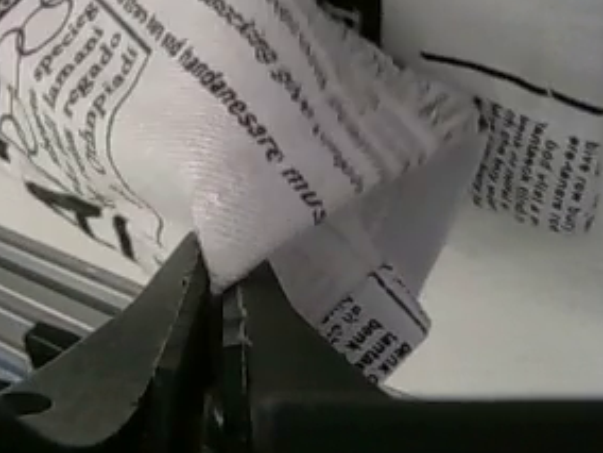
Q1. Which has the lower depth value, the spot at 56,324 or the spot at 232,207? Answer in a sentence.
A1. The spot at 232,207 is closest.

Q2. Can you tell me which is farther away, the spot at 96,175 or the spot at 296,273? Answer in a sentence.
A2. The more distant is the spot at 96,175.

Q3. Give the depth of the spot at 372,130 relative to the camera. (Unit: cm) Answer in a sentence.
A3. The depth is 16.3 cm.

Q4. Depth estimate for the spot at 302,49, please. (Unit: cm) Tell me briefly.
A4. Around 15.8 cm.

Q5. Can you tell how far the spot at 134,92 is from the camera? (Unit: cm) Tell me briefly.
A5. Around 16.4 cm.

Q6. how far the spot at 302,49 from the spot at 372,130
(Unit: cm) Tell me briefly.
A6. Around 2.1 cm, point to point.

